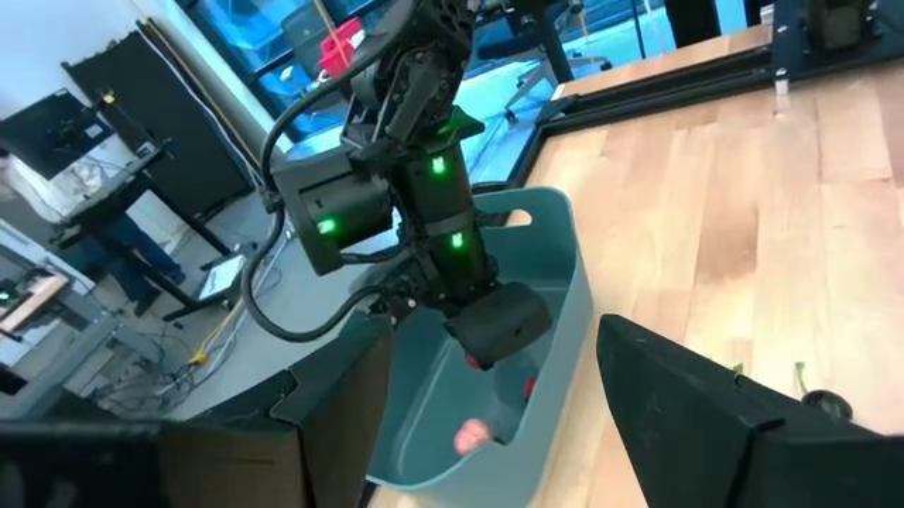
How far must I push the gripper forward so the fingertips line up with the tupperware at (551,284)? 0.353m.
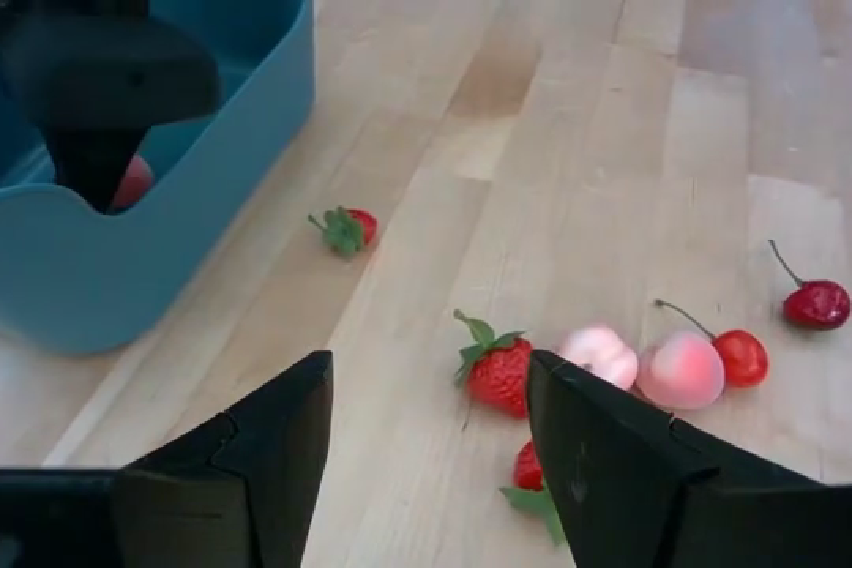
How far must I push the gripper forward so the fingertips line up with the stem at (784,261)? 0.159m.
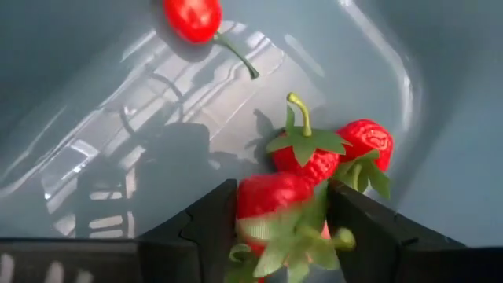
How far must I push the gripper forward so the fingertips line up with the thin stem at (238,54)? 0.039m.
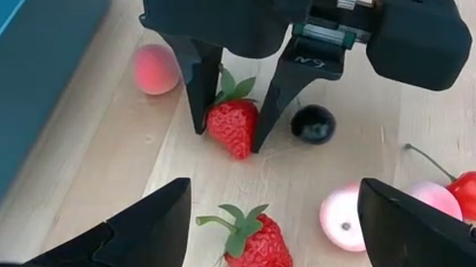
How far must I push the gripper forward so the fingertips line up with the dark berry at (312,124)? 0.104m.
